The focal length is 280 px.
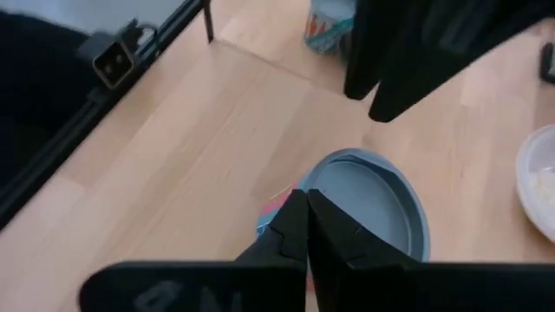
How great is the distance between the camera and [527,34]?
0.430 metres

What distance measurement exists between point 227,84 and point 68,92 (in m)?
0.386

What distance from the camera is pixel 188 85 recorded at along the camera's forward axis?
0.955 feet

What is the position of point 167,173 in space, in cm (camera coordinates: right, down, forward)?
(-9.7, 1.7, 24.8)

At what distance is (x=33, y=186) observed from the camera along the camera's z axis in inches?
11.05

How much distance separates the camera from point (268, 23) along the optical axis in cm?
40.2

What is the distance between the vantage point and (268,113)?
281 mm

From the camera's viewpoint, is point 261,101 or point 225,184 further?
point 261,101

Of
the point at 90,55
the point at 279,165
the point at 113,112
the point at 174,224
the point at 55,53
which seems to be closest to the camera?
the point at 174,224

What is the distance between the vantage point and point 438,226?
0.292 meters

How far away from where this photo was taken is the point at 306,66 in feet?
1.221

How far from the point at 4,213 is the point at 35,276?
0.108 metres

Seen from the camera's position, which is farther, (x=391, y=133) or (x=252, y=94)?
(x=391, y=133)

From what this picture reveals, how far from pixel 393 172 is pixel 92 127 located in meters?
0.327

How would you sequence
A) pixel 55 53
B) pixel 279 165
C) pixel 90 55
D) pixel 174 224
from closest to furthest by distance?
pixel 174 224 → pixel 279 165 → pixel 90 55 → pixel 55 53

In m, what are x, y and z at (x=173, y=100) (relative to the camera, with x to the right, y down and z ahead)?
(-0.104, -0.054, 0.282)

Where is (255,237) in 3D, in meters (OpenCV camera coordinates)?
(-0.017, 0.069, 0.230)

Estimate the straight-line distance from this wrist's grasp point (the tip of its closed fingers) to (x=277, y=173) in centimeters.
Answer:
14.7

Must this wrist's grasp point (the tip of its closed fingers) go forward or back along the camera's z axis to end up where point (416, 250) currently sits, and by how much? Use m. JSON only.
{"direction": "forward", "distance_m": 0.022}

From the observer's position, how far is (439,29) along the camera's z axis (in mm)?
93

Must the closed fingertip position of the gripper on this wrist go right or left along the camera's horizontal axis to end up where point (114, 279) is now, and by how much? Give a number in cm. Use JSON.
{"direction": "left", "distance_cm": 3.0}

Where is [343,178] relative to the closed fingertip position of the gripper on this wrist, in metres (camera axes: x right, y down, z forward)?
(0.022, -0.007, 0.025)

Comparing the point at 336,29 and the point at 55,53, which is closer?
the point at 336,29

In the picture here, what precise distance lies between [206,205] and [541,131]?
35.8 centimetres

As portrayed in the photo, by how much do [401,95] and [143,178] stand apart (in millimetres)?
219

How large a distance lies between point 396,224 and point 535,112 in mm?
380

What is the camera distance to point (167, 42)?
1.243 feet
